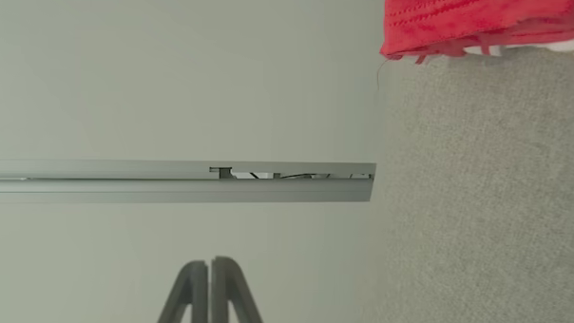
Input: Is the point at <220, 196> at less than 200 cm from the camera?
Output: Yes.
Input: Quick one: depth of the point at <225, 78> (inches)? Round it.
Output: 27 in.
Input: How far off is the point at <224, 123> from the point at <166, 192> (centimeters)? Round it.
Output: 14 cm.
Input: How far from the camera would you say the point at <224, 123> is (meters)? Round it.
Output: 0.71 m.
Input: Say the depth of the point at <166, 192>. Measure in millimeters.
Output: 725 mm.
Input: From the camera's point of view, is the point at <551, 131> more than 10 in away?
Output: No.
